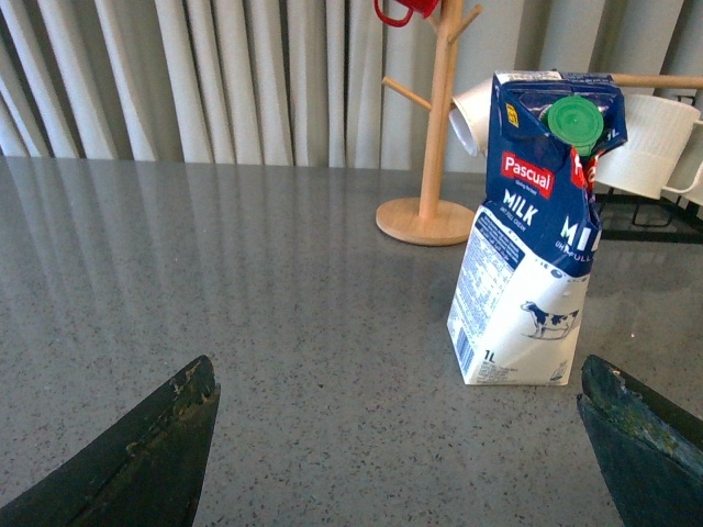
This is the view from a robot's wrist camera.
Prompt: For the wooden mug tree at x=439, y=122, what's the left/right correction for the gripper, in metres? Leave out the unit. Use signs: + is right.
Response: 0.09

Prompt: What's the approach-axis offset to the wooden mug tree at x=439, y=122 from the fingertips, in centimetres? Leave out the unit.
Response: 40

